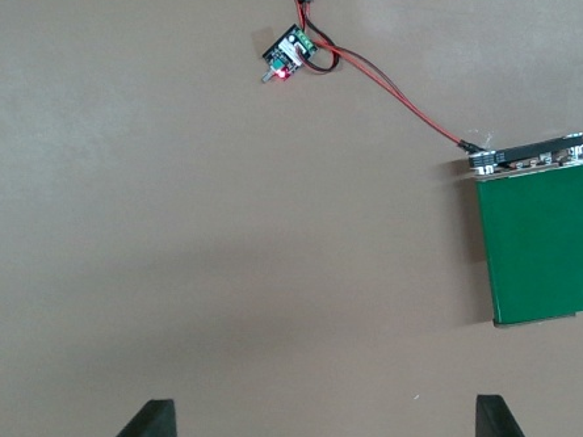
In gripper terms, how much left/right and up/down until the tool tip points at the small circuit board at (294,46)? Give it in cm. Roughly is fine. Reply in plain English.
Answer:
Lining up the fingers on the small circuit board at (294,46) means moving them 6 cm left and 21 cm up.
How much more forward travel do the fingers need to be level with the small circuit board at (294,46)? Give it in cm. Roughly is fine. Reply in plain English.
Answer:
In the pointing direction, the distance still to close between the jaws and the small circuit board at (294,46) is 38 cm.
